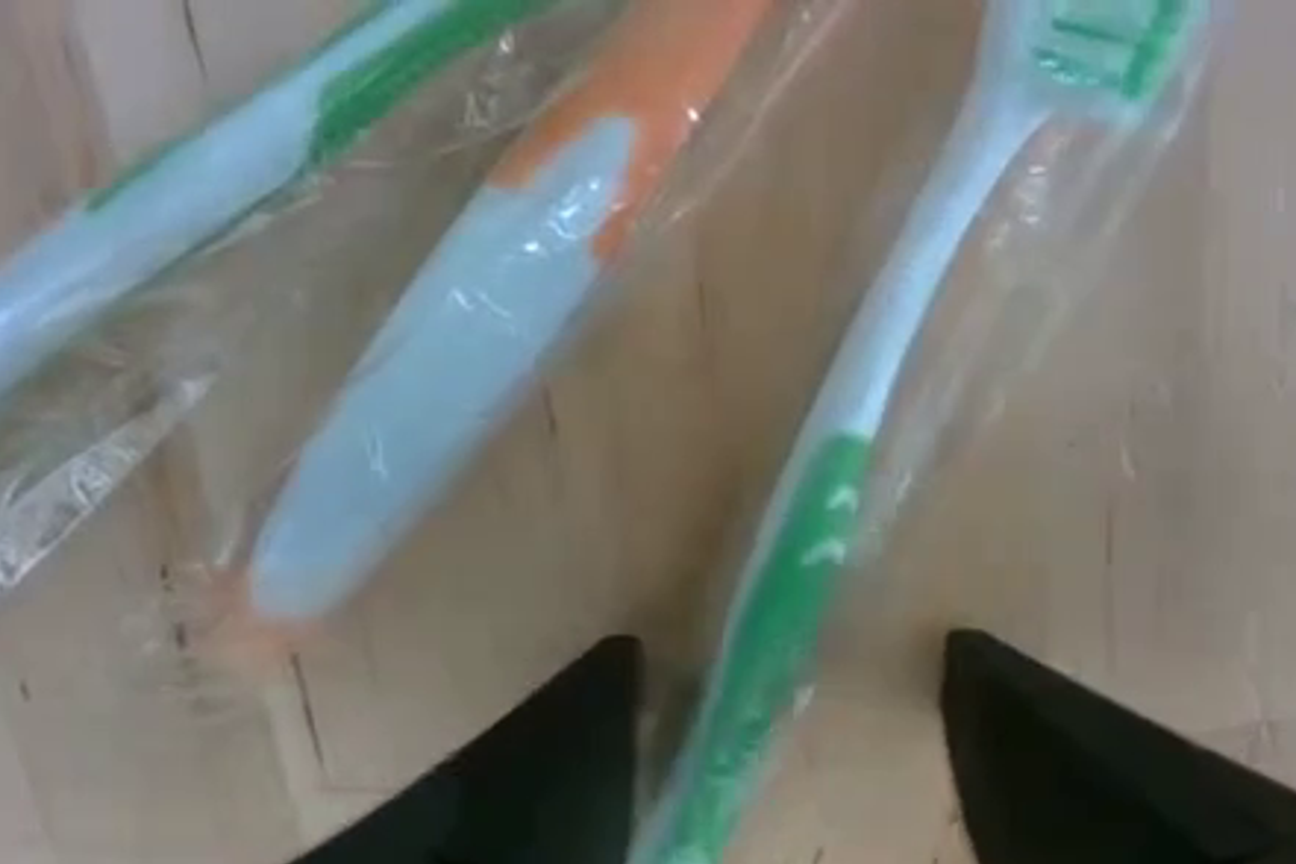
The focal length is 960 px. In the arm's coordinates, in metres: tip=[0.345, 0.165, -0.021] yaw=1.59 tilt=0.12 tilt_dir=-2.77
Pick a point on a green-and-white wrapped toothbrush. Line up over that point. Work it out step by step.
Green-and-white wrapped toothbrush: pixel (818, 545)
Where the gripper would land: (809, 680)
Error right in the image ≈ -0.001 m
Error up in the image ≈ 0.020 m
Image right, in the arm's axes = (cos(yaw), sin(yaw)) = (cos(1.59), sin(1.59)) = (-0.019, 1.000)
Image up, in the arm's axes = (-sin(yaw), cos(yaw)) = (-1.000, -0.019)
Move = error right × image right + error up × image up = -0.001 × (-0.019, 1.000) + 0.020 × (-1.000, -0.019) = (-0.020, -0.001) m
Target = tip + move = (0.345, 0.165) + (-0.020, -0.001) = (0.325, 0.164) m
Distance to move = √((-0.020)² + (-0.001)²) = 0.02002 m
Already lined up (within 0.02 m)? 0.02002 ≥ 0.02, so no
